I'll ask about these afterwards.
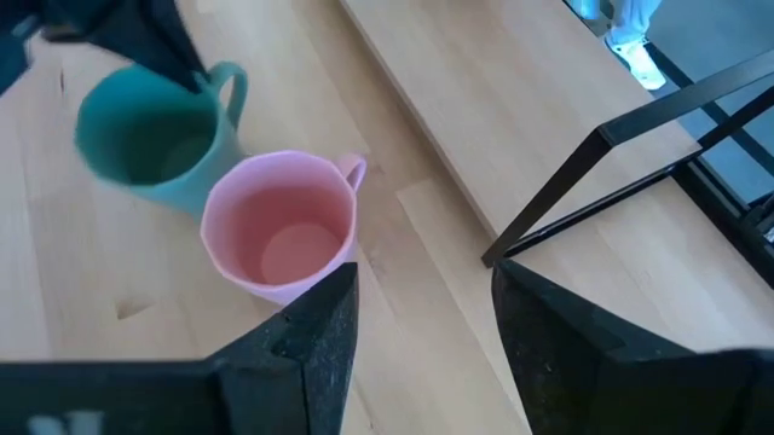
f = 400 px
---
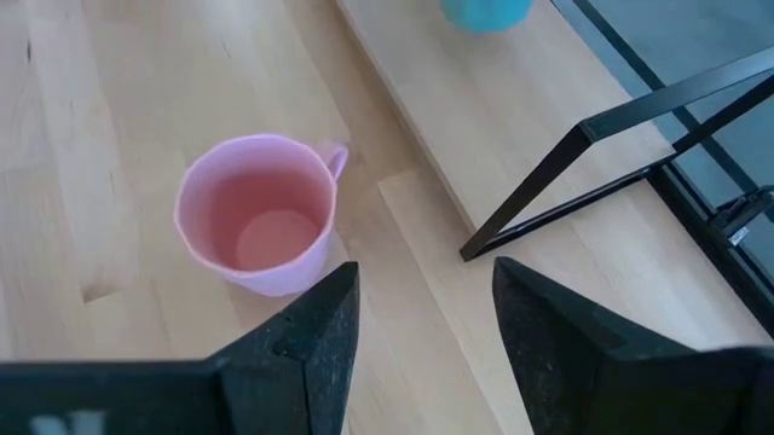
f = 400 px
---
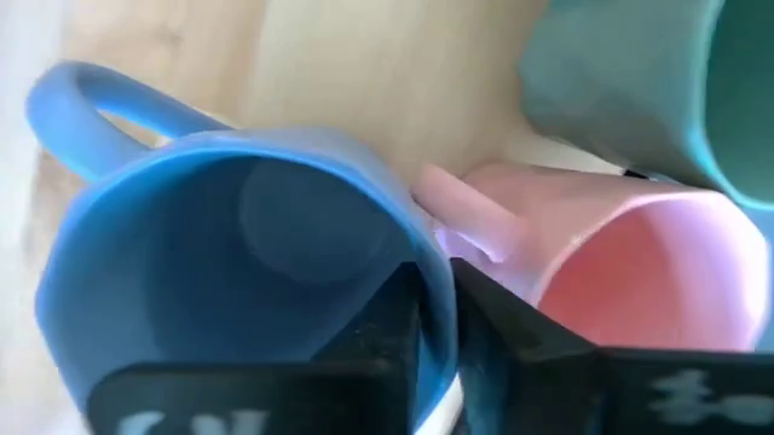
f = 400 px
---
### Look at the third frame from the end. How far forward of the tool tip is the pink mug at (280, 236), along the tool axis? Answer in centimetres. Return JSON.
{"result_cm": 19.9}

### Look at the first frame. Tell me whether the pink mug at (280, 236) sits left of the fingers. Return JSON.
{"result": true}

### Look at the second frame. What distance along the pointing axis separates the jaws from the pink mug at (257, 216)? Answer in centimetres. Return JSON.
{"result_cm": 19.8}

